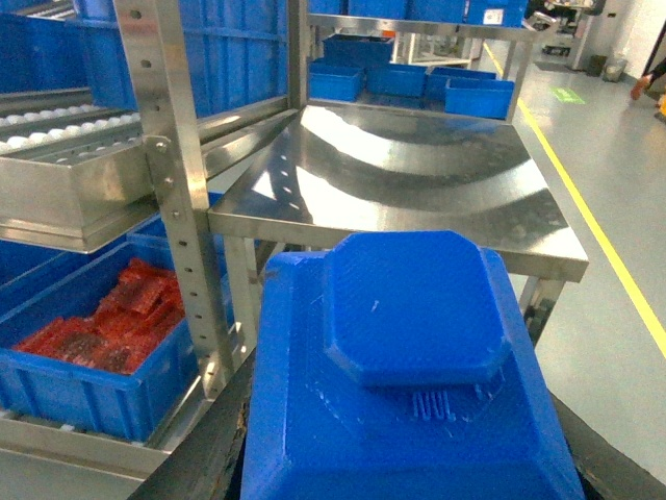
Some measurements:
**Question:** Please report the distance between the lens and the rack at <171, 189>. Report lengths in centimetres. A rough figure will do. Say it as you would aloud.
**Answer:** fifty-five centimetres

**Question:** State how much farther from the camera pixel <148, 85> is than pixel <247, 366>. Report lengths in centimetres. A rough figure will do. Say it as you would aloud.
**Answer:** forty centimetres

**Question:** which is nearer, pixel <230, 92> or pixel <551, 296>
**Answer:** pixel <551, 296>

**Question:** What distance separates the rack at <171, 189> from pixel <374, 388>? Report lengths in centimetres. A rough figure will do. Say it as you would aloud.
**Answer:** fifty-five centimetres

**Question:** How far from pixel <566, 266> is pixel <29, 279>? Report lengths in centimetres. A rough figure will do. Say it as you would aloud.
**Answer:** one hundred ten centimetres

